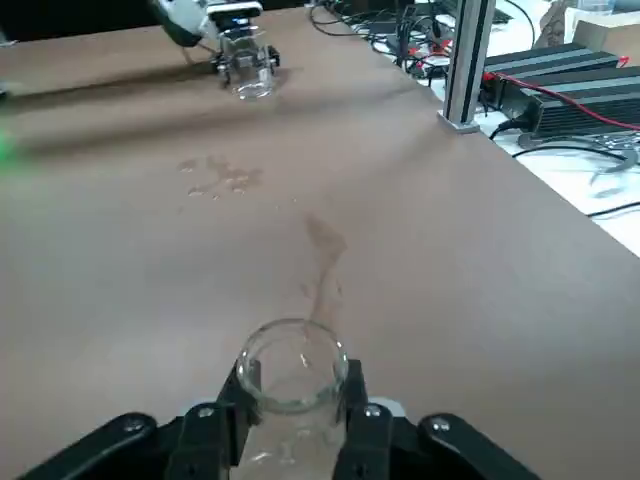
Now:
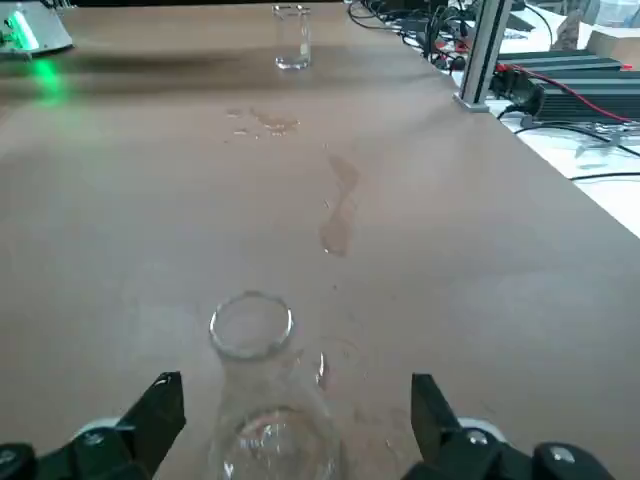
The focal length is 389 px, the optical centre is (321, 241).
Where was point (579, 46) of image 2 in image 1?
[566, 39]
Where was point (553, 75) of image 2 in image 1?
[546, 81]
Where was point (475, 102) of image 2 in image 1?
[463, 121]
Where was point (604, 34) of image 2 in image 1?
[593, 24]
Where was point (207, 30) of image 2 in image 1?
[158, 57]
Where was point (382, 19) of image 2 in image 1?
[347, 22]
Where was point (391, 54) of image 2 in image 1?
[362, 68]
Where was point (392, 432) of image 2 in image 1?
out of view
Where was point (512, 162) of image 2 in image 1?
[518, 200]
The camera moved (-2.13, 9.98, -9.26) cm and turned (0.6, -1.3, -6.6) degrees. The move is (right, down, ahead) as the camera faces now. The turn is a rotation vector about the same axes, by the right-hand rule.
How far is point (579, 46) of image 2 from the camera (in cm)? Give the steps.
In image 1: (566, 39)
Lens distortion: small
Without the rotation = (566, 39) rotated by (-0.6, 1.3, 6.6) degrees = (599, 71)
Parallax in y = 71 - 46 = 25 px
Pixels from centre = 71 - 241 = -170 px
Depth = (focal length * move down - pixels from centre * move ahead) / parallax = (389 * 9.98 - (-170) * (-9.26)) / 25 = (3882.22 - 1574.2) / 25 = 2308.02 / 25 = 92.3 cm
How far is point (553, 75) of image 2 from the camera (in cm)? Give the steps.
In image 1: (546, 81)
Lens distortion: small
Without the rotation = (546, 81) rotated by (-0.6, 1.3, 6.6) degrees = (574, 111)
Parallax in y = 111 - 75 = 36 px
Pixels from centre = 111 - 241 = -130 px
Depth = (focal length * move down - pixels from centre * move ahead) / parallax = (389 * 9.98 - (-130) * (-9.26)) / 36 = (3882.22 - 1203.8) / 36 = 2678.42 / 36 = 74.4 cm
